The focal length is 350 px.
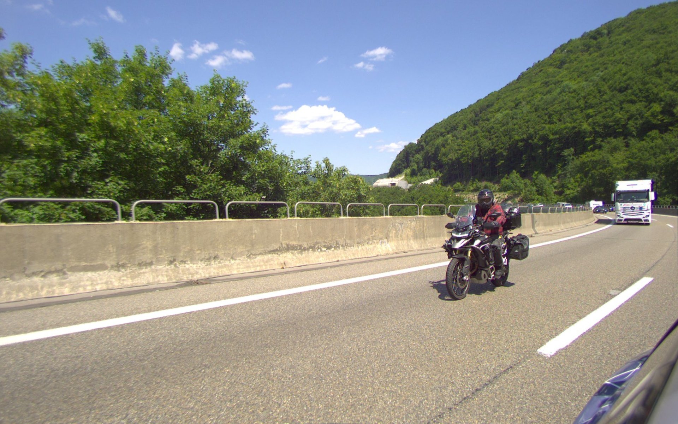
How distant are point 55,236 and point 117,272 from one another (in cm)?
110

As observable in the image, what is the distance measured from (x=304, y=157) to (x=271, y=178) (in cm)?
265

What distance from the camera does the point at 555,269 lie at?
8.44m

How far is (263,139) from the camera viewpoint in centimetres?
1590

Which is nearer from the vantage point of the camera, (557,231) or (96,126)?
(96,126)

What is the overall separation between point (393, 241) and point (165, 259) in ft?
22.8

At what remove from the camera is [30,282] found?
5603 millimetres

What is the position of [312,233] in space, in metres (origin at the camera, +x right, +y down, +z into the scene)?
(-0.59, 0.64, 9.33)

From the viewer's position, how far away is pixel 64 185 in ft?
32.9

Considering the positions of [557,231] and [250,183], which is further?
[557,231]

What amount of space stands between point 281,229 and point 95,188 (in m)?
5.96

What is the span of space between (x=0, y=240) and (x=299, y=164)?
1328 cm

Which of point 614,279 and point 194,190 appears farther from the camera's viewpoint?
point 194,190

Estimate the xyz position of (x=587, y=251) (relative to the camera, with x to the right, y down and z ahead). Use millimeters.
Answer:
(8434, 1407, 11702)

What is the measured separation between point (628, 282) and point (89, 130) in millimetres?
13760

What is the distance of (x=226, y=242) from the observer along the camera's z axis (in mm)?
7760

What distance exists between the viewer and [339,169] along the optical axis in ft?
58.8

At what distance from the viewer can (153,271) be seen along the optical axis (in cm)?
674

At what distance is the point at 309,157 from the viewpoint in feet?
56.4

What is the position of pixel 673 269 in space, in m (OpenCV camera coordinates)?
(8.14, 1.42, 8.42)

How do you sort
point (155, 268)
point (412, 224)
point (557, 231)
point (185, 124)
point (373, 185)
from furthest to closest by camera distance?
point (557, 231), point (373, 185), point (185, 124), point (412, 224), point (155, 268)

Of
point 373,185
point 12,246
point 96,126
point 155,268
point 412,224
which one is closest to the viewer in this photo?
point 12,246

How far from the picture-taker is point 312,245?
9.28 meters
